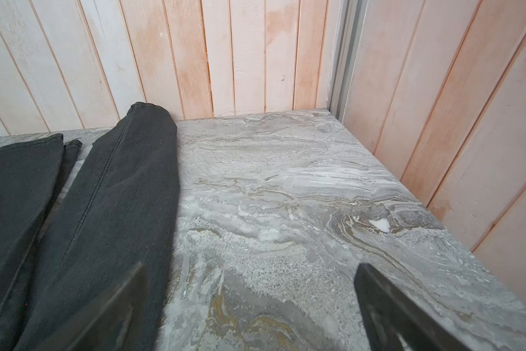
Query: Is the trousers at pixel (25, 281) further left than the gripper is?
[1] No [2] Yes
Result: [2] Yes
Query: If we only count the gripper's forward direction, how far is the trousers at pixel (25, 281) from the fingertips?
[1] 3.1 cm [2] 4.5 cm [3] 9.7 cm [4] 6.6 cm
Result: [4] 6.6 cm
